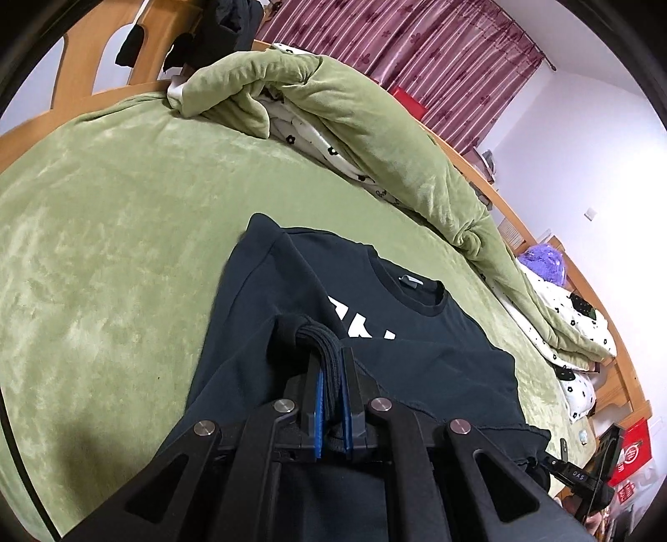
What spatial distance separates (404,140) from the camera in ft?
1.725

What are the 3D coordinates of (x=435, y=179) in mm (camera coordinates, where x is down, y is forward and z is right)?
(-296, 594, 281)

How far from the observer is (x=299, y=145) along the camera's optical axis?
1.907ft

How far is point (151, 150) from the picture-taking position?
0.967 feet

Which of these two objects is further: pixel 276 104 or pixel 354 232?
pixel 276 104

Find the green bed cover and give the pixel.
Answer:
(104, 229)

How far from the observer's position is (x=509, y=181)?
173.5 centimetres

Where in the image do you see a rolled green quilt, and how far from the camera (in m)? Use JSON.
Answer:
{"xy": [375, 125], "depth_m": 0.495}

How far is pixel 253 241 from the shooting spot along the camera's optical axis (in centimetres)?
24.4

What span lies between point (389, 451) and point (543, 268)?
1557mm

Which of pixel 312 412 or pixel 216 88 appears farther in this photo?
pixel 216 88

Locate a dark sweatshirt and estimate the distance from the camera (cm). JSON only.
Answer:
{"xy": [292, 292], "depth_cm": 23.0}

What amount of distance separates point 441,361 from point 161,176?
45.0 cm

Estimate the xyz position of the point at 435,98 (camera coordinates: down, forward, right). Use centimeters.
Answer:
(-172.9, 168.3, 95.7)

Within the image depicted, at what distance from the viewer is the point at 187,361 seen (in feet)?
0.540

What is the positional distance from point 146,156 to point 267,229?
26.5 centimetres

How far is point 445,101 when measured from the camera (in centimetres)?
169.8

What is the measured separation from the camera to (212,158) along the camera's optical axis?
36.3 centimetres

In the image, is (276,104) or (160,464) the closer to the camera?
(160,464)

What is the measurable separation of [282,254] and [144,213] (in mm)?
172
